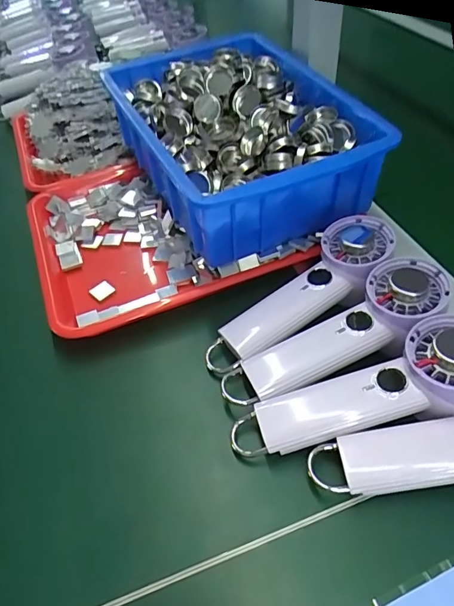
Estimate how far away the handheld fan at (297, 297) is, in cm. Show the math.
Edges: (220, 376), (385, 222)
Real span ≈ 19.7 cm
Span in the image = √((385 - 220)² + (376 - 222)²) = 226 px
Focal length ≈ 460 px
Depth = focal length · real span / span in the image = 460 · 19.7 / 226 = 40.1 cm
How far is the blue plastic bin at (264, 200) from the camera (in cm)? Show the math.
Edges: (171, 215), (400, 132)
Real span ≈ 26.7 cm
Span in the image = √((400 - 171)² + (215 - 132)²) = 244 px
Depth = focal length · real span / span in the image = 460 · 26.7 / 244 = 50.3 cm
